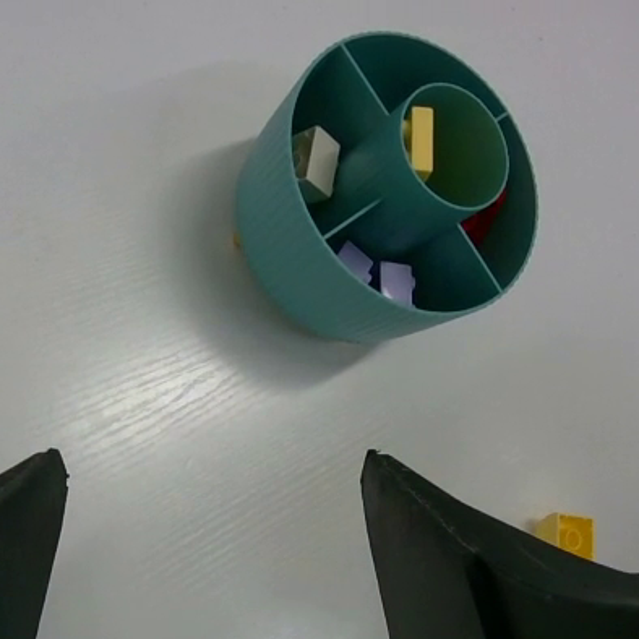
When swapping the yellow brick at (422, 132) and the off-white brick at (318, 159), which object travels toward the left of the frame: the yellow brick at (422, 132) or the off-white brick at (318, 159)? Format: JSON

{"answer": "the yellow brick"}

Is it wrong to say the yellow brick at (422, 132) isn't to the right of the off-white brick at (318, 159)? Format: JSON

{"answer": "yes"}

